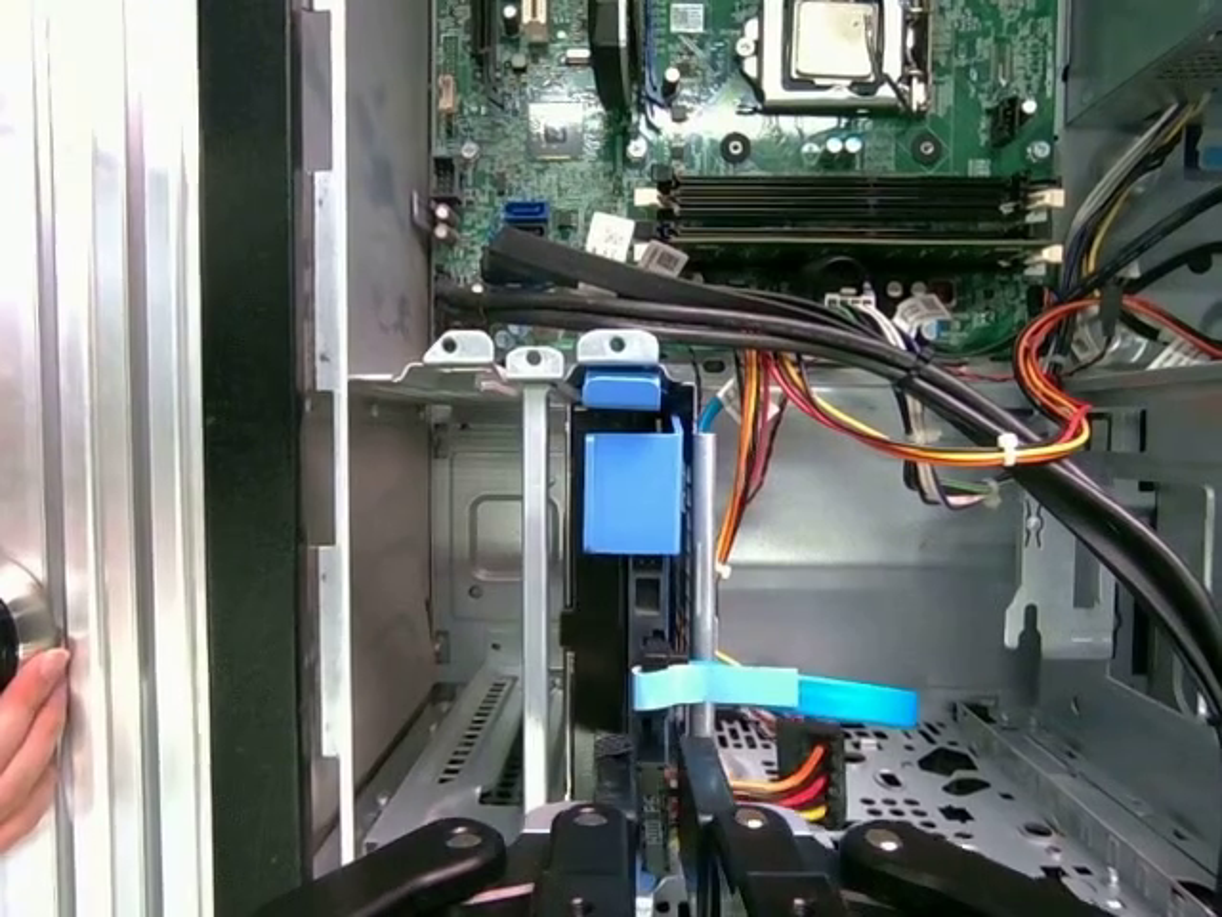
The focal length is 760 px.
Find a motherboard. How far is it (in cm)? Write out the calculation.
Location: (816, 148)
Edges: (434, 174), (1054, 174)
Size in the image = 1054 - 434 = 620 px
Real size ≈ 24.3 cm
Depth = focal length * real size / size in the image = 760 * 24.3 / 620 = 29.8 cm
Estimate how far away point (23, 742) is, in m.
0.31
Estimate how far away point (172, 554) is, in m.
0.33
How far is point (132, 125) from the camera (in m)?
0.32
